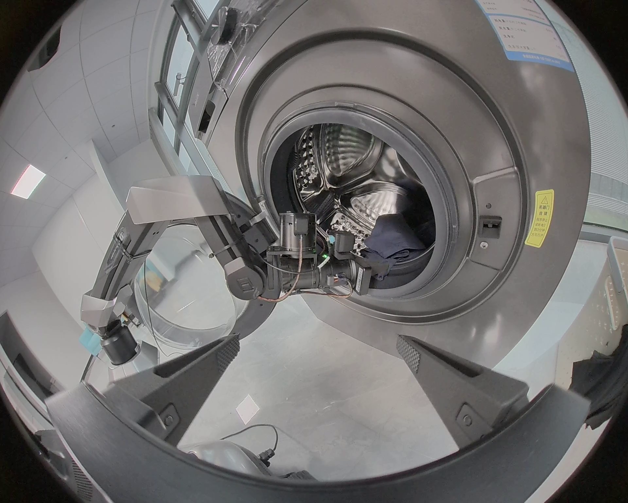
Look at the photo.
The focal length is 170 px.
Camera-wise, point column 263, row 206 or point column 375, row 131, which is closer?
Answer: Point column 375, row 131 is closest.
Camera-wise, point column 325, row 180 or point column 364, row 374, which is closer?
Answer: Point column 364, row 374 is closest.
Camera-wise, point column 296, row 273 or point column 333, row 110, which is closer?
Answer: Point column 333, row 110 is closest.
